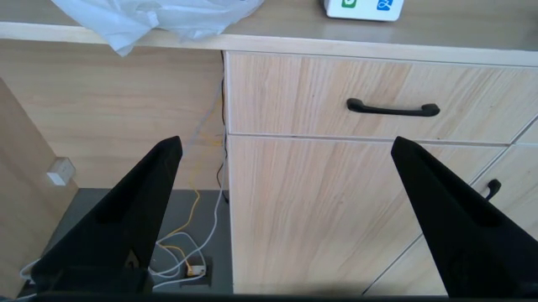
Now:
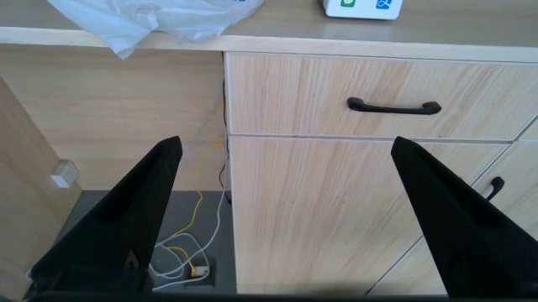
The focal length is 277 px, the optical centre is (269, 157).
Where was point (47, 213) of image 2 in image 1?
[43, 210]
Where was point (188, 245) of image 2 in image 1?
[185, 244]
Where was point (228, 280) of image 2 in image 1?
[224, 280]
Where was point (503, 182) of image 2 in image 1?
[499, 185]
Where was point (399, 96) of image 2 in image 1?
[398, 98]
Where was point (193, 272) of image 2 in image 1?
[190, 271]
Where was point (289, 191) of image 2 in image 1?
[287, 191]
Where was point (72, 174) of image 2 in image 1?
[69, 171]
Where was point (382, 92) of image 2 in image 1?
[381, 93]
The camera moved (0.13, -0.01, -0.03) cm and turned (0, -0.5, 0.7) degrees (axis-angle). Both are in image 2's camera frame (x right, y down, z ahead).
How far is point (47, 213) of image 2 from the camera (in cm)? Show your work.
In image 1: (43, 210)
Lens distortion: small
Corrected for the turn = (43, 210) rotated by (0, 0.5, -0.7) degrees = (48, 212)
Parallax in x = 48 - 47 = 1 px, too small to triangulate
Depth by eye ≈ 101.5 cm
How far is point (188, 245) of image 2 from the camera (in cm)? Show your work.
In image 1: (185, 244)
Lens distortion: small
Corrected for the turn = (185, 244) rotated by (0, 0.5, -0.7) degrees = (189, 245)
Parallax in x = 189 - 188 = 1 px, too small to triangulate
Depth by eye ≈ 109.0 cm
